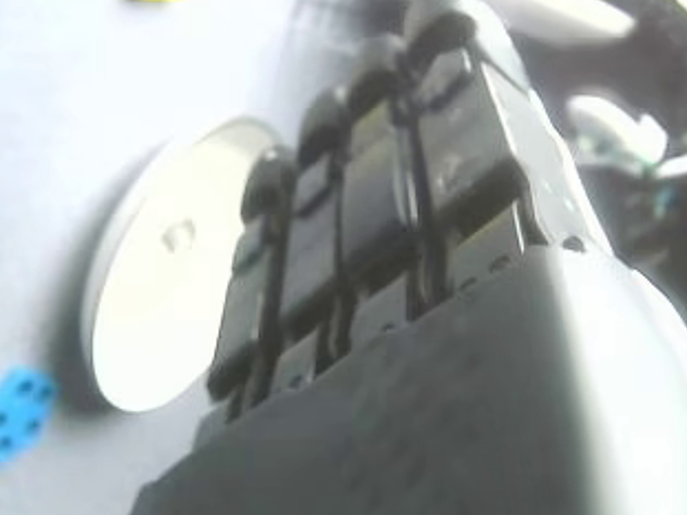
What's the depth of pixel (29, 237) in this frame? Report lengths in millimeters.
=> ~319 millimeters
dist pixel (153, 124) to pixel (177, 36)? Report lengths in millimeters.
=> ~48 millimeters
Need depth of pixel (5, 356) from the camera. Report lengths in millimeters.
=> ~329 millimeters
